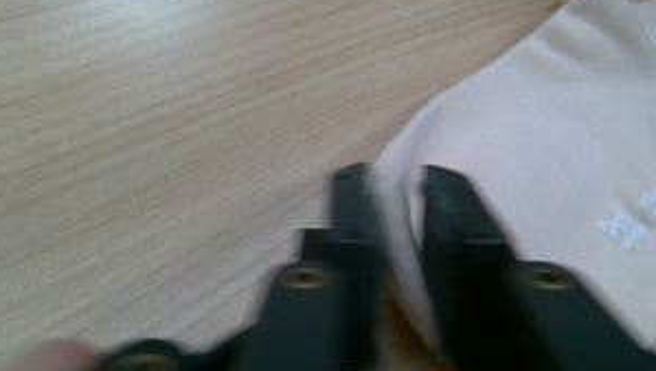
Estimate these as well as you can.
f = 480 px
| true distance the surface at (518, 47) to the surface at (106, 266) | 13.8 centimetres |
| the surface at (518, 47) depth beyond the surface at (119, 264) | 5.0 centimetres |
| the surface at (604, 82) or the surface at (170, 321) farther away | The surface at (604, 82) |
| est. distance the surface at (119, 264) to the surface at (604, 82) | 15.3 centimetres |
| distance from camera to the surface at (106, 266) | 10.5 centimetres |
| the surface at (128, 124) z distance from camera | 12.5 centimetres |
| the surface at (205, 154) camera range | 12.3 centimetres |
